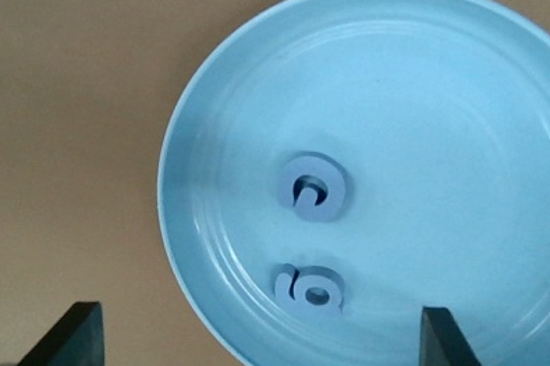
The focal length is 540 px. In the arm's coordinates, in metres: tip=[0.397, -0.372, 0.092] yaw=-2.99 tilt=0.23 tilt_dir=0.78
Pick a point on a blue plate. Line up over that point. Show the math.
Blue plate: pixel (475, 138)
Going straight down, the gripper lands at: (310, 219)
Gap right in the picture ≈ 0.072 m
Gap up in the picture ≈ 0.041 m
Picture right, in the arm's axes = (cos(yaw), sin(yaw)) = (cos(-2.99), sin(-2.99)) = (-0.989, -0.151)
Picture up, in the arm's axes = (-sin(yaw), cos(yaw)) = (0.151, -0.989)
Move = gap right · picture right + gap up · picture up = 0.072 · (-0.989, -0.151) + 0.041 · (0.151, -0.989) = (-0.065, -0.051) m
Goal = tip + move = (0.397, -0.372) + (-0.065, -0.051) = (0.332, -0.423) m
Length of the move = √((-0.065)² + (-0.051)²) = 0.083 m
Already lined up (within 0.02 m)? 0.083 ≥ 0.02, so no
